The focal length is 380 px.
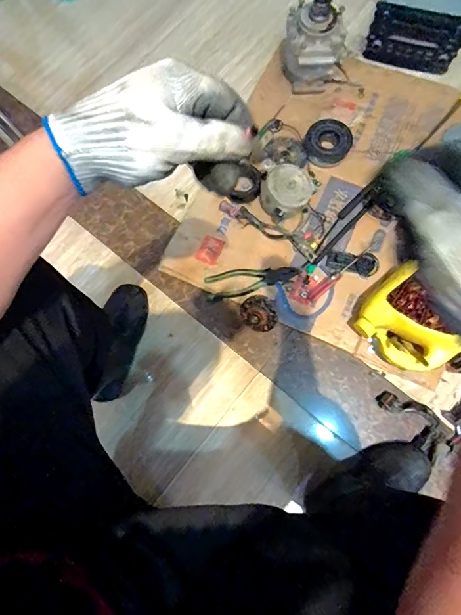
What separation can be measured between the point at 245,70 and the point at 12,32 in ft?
2.192

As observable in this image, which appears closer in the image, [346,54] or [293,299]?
[293,299]

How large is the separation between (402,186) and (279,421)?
2.049ft

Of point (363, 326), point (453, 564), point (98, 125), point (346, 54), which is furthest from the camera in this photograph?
point (346, 54)

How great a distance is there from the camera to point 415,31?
2.890 feet

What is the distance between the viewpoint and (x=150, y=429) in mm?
767

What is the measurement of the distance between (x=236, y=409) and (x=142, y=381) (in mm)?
202

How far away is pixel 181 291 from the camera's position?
2.733ft

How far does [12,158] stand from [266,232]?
63.4 cm

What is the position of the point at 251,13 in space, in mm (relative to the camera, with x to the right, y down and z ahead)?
(59, -832, 1067)

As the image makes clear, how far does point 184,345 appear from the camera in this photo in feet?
2.622

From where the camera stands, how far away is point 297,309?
79.3 cm

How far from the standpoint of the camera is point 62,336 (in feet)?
1.358

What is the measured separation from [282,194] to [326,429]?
0.488 metres

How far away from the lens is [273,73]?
955 mm

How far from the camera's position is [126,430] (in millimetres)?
766

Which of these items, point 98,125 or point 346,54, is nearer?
point 98,125

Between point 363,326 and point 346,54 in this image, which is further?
point 346,54

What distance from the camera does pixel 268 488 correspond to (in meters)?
0.730

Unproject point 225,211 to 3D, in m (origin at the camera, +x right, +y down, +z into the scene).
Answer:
(-0.011, -0.219, 0.856)

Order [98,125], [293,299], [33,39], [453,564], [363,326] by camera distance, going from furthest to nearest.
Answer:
[33,39], [293,299], [363,326], [98,125], [453,564]

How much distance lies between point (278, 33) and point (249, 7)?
0.142 meters

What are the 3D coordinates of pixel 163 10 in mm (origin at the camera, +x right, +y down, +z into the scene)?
(-199, -876, 1113)
